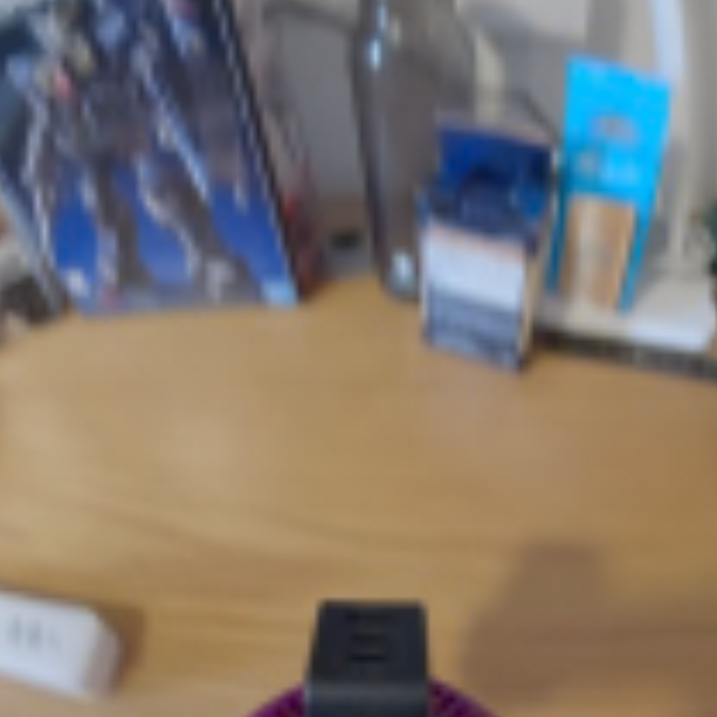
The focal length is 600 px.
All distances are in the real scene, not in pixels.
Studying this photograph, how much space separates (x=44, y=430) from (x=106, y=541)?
0.116 metres

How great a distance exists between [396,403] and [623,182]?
188 mm

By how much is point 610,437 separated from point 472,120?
0.196 metres

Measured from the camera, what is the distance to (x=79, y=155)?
33.5 centimetres

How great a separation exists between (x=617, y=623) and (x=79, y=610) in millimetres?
276

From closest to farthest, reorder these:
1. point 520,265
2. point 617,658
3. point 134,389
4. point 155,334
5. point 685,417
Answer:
point 617,658 → point 520,265 → point 685,417 → point 134,389 → point 155,334

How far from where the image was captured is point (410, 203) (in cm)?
36.2

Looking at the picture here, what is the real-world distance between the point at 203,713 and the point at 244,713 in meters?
0.022

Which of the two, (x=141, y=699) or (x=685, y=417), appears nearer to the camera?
(x=141, y=699)

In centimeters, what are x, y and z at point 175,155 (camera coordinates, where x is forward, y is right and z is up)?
(33.7, -10.8, 12.5)

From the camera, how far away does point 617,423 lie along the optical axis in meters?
0.339

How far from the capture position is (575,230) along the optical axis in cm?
34.1

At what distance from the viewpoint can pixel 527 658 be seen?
0.254 m

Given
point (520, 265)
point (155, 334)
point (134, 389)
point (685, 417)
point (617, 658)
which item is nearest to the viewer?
point (617, 658)

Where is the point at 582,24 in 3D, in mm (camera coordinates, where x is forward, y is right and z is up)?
(354, 154, 241)

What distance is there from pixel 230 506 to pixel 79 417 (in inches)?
5.83

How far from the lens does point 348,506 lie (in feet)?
1.060

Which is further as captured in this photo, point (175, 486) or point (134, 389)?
point (134, 389)

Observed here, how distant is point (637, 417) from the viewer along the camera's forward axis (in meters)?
0.340

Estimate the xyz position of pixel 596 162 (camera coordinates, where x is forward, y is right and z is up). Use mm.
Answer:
(300, 128, 111)

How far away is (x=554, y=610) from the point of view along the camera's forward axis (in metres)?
0.268

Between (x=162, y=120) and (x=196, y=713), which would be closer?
(x=196, y=713)

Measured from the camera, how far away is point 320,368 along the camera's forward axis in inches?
15.54
